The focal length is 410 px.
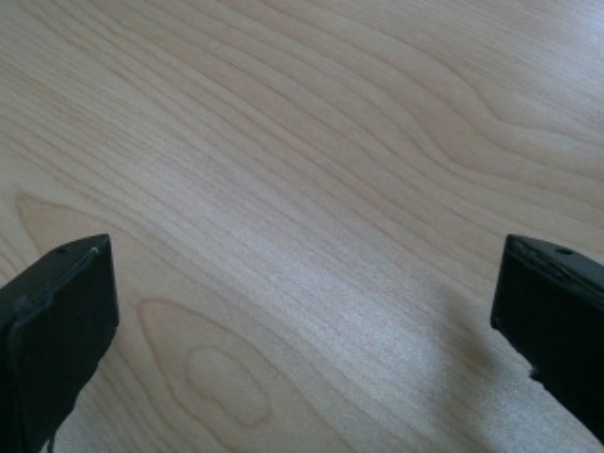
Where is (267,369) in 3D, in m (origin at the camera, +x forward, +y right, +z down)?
(0.104, -0.009, 0.036)

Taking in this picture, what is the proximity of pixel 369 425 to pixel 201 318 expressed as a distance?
0.050 metres

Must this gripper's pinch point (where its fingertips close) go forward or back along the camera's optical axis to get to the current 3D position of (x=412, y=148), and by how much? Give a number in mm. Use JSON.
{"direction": "forward", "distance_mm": 24}

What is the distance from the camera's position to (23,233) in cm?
11.8

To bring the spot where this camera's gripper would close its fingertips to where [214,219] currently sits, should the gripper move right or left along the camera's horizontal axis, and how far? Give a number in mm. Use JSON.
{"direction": "left", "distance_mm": 26}

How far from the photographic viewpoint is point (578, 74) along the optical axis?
0.153 meters

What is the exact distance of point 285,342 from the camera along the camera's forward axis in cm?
10.7

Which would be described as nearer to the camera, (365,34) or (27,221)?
(27,221)

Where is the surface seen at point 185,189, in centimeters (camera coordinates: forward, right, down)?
(12.7, -3.7, -1.2)

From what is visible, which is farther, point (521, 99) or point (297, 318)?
point (521, 99)

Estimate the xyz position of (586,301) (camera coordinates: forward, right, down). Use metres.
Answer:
(0.069, 0.045, 0.012)

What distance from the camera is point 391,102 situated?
0.145m

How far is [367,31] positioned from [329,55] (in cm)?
2.0

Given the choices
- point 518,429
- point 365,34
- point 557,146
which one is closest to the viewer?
point 518,429

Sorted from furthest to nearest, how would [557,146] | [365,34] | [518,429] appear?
[365,34] → [557,146] → [518,429]

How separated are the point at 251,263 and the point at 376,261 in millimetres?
35

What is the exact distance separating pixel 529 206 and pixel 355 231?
5.3cm

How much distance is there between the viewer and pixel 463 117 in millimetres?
143

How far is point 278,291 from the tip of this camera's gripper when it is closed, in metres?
0.013

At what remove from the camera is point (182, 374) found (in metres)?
0.102

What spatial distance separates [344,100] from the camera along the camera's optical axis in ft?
0.476

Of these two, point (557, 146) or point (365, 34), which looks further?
point (365, 34)

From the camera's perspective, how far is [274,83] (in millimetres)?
148

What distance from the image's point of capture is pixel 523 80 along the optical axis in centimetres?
15.1

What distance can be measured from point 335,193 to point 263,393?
6.1 centimetres

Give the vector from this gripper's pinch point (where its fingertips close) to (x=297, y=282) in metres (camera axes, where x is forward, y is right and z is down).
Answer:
(0.002, -0.001, 0.009)
